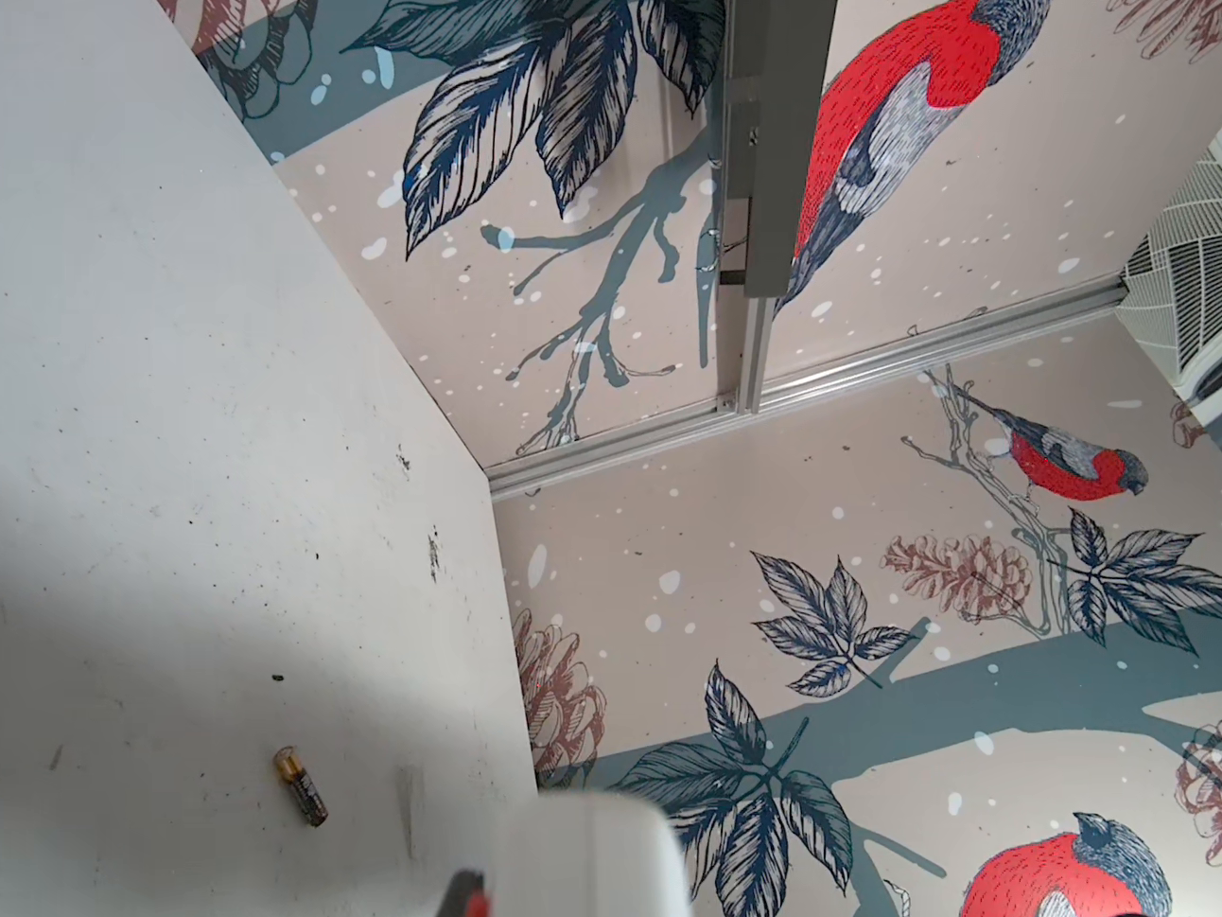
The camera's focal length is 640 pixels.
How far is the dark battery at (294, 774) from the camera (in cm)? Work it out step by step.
Real span ≈ 4.5 cm
Opposite edges: (279, 749), (322, 823)
Span in the image = √((322 - 279)² + (823 - 749)²) = 86 px
Depth = focal length · real span / span in the image = 640 · 4.5 / 86 = 33.5 cm
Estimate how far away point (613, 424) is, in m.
0.992
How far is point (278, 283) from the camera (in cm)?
45.6
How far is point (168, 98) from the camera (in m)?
0.373
